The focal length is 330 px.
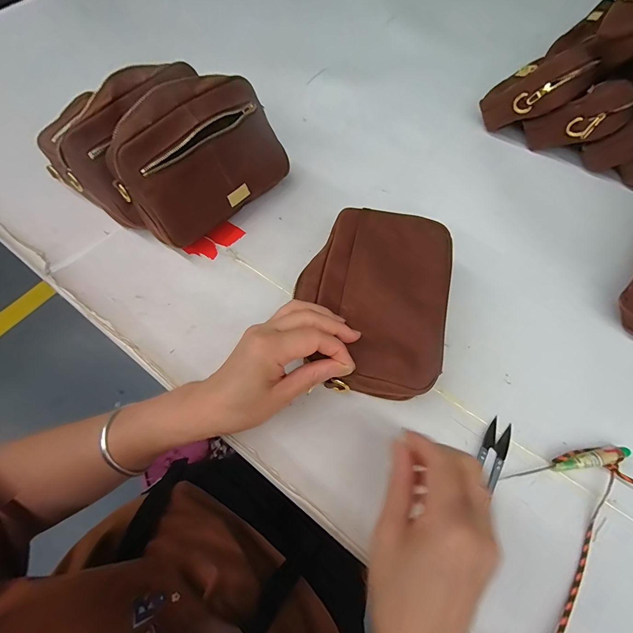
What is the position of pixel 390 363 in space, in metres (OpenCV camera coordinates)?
(0.062, 0.039, 0.278)

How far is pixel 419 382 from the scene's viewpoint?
0.28 m

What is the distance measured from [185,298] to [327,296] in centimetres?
17.4

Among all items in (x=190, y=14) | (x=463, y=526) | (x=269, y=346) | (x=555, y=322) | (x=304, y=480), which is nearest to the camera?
(x=463, y=526)

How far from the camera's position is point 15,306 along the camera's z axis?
1289 mm

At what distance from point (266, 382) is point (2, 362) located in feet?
5.20

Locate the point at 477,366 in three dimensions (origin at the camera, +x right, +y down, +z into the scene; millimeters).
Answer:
(165, 51, 342)

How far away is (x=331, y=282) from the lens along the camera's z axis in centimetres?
31.5

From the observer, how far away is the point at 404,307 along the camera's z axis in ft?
0.97

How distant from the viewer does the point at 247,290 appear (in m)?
0.39

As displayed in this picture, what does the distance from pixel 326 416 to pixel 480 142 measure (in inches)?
19.32

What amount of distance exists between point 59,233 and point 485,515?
53.6 cm

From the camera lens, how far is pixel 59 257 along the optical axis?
1.344ft

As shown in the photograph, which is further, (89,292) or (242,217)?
(242,217)

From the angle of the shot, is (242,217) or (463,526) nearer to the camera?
(463,526)

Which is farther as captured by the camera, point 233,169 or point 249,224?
point 249,224

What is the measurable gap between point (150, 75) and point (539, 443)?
570mm

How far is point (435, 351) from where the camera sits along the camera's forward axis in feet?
0.93

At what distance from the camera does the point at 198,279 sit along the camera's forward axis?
1.291 feet

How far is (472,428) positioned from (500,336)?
10.9cm

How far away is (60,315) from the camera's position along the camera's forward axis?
1.35 meters

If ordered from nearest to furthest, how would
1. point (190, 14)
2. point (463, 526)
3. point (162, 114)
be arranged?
point (463, 526)
point (162, 114)
point (190, 14)

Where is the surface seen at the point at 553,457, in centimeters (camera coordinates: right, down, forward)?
(21.3, 12.6, 29.8)
